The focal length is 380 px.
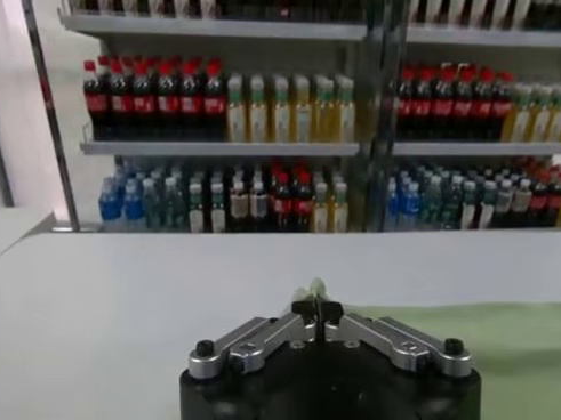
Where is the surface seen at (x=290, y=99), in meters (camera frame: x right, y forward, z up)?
(0.035, 1.249, 0.363)

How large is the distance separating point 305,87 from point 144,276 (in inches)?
38.63

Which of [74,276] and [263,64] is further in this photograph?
[263,64]

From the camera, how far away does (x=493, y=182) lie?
1.404 meters

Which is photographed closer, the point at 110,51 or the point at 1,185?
the point at 110,51

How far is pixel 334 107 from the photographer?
49.21 inches

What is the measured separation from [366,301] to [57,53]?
5.198ft

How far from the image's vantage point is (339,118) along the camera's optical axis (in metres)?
1.245

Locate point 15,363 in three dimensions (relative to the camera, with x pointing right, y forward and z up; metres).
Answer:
(-0.194, 0.278, -0.112)

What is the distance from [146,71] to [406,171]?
986mm

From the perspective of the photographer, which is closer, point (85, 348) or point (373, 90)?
point (85, 348)

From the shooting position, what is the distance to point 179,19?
3.618 ft

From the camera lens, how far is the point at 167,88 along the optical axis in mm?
1183

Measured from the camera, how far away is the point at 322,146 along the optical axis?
1.247m

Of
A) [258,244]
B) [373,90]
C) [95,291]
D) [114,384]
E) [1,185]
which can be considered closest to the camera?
[114,384]

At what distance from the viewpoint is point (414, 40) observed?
1159 millimetres

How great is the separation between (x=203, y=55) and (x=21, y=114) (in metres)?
1.049

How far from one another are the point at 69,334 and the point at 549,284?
458 mm

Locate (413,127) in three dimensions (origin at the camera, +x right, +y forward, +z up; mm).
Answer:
(460, 1291, 286)

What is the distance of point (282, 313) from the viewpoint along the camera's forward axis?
335mm

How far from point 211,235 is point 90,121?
0.994 meters

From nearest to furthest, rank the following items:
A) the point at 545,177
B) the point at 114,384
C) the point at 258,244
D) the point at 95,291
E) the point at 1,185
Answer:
the point at 114,384
the point at 95,291
the point at 258,244
the point at 545,177
the point at 1,185

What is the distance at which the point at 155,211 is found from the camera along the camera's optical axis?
1305 mm
